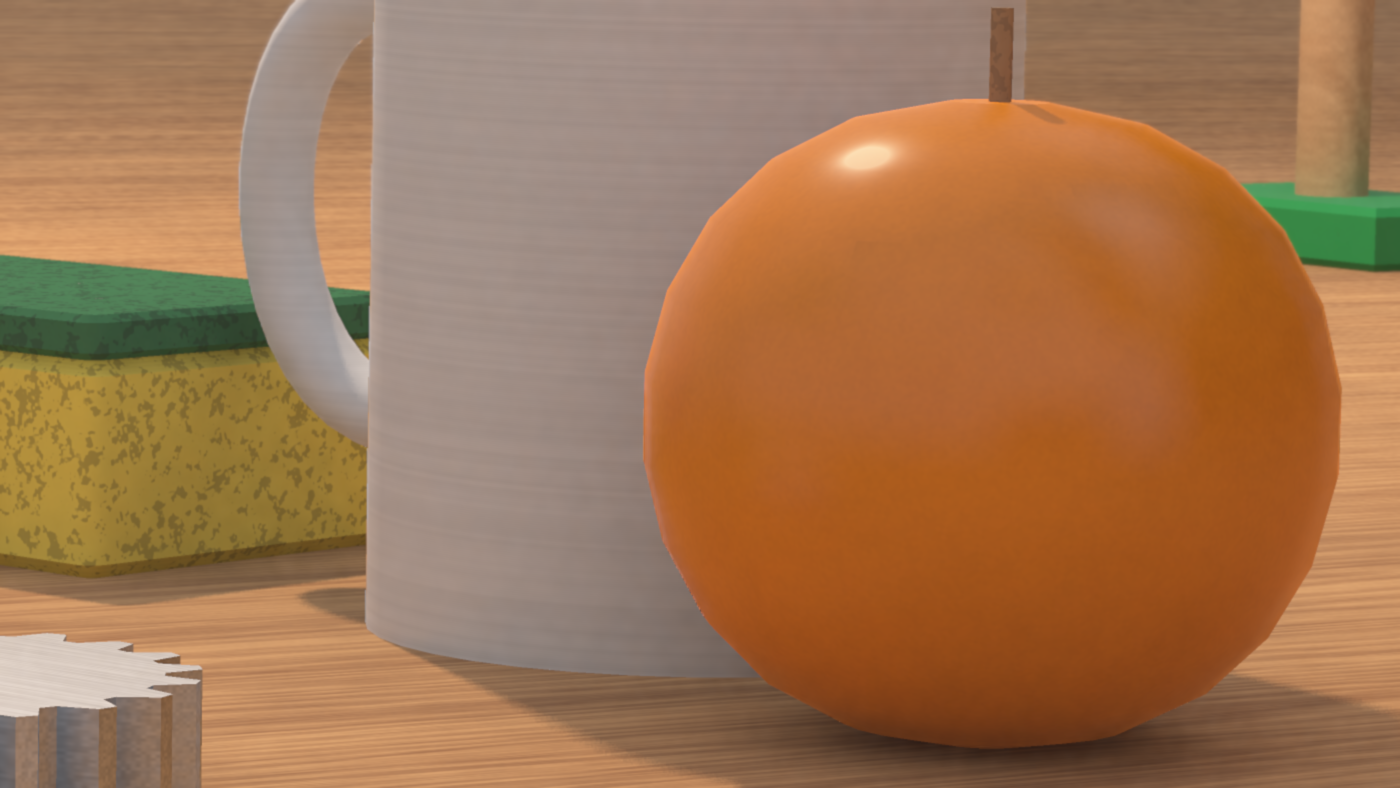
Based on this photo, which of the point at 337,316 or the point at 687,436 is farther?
the point at 337,316

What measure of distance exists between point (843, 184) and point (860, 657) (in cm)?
5.0

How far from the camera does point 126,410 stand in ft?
2.299

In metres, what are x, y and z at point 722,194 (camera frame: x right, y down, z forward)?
(0.003, -0.023, 0.624)

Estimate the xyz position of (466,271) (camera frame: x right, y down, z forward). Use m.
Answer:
(-0.028, -0.015, 0.636)

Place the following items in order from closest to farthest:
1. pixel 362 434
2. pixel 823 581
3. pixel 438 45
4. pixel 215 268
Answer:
pixel 823 581, pixel 438 45, pixel 362 434, pixel 215 268

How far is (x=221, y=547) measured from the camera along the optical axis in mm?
716

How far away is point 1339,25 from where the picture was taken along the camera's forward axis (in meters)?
1.281

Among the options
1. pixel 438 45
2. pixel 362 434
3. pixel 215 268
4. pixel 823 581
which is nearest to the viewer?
pixel 823 581

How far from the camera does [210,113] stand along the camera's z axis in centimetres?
183.2

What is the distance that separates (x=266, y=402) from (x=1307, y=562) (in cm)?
19.1

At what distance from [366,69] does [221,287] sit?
57.14 inches

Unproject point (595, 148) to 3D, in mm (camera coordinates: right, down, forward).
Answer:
(-12, -29, 625)

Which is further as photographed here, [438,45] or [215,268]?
[215,268]

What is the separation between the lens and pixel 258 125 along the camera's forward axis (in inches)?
27.73

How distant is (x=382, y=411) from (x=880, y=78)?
0.075 meters

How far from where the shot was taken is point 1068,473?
1.803ft

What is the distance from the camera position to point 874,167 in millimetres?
565

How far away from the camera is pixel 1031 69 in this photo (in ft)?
7.602

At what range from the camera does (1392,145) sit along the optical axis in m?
1.784

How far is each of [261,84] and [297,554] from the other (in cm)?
6.7

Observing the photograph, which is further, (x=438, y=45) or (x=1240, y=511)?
(x=438, y=45)

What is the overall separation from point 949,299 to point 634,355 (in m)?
0.082
